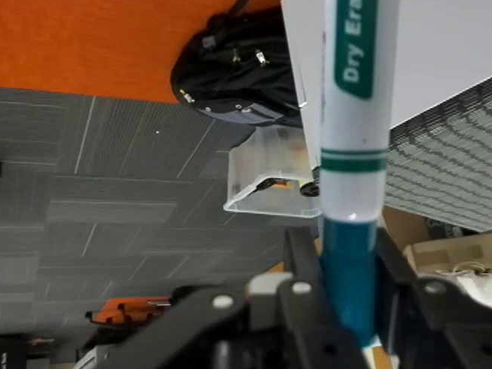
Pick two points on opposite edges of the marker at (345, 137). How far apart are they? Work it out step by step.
True size ≈ 1.6 cm
Edge pixels: (321, 137), (388, 139)
Size in the image = √((388 − 321)² + (139 − 137)²) = 67 px
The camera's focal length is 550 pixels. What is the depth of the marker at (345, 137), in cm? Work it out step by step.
Distance from the camera = focal length × true size ÷ size in the image = 550 × 1.6 ÷ 67 = 13.1 cm
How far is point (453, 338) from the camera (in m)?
0.10
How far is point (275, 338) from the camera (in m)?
0.12
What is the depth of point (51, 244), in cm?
322.9
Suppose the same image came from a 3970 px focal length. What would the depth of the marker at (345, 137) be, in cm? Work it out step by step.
Distance from the camera = focal length × true size ÷ size in the image = 3970 × 1.6 ÷ 67 = 94.8 cm
